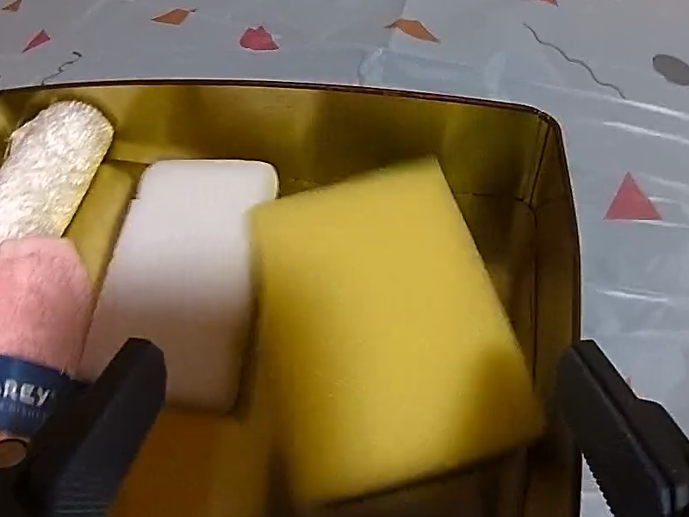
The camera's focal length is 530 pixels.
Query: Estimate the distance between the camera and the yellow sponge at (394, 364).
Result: 14.6 cm
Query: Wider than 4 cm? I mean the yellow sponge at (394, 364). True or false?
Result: true
